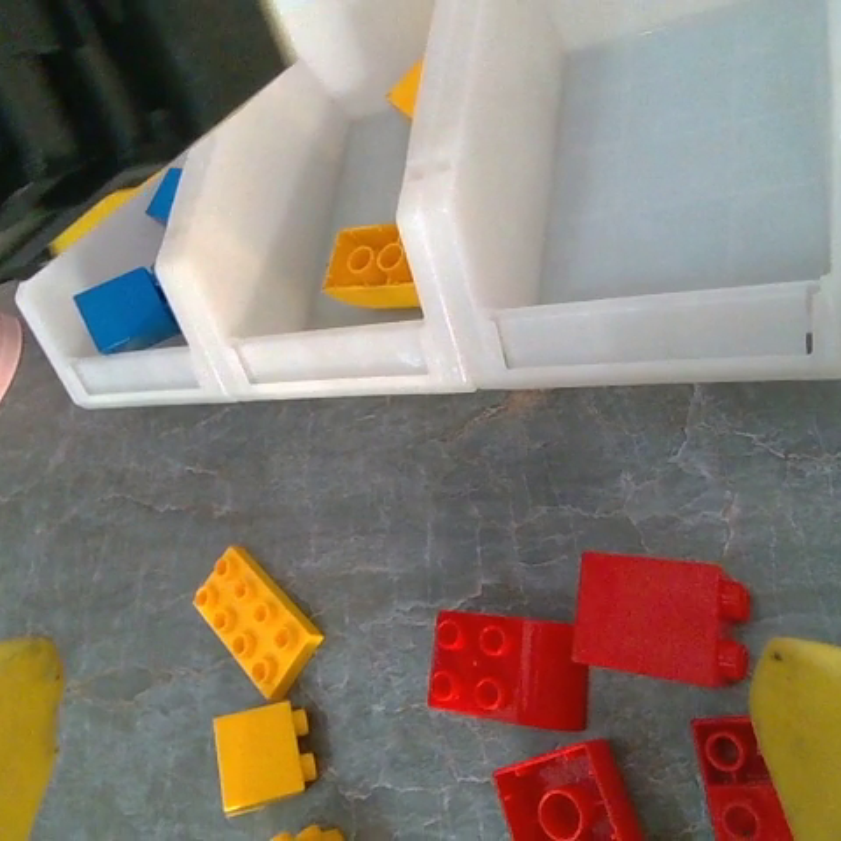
- A horizontal scan of the image sees the blue lego located at 125,310 before the yellow lego located at 268,635. At which edge, left or right, does the scan finish?
- Right
- If the photo is flipped horizontally, on which side of the blue lego located at 125,310 would the yellow lego located at 268,635 appear: right or left?
- Left
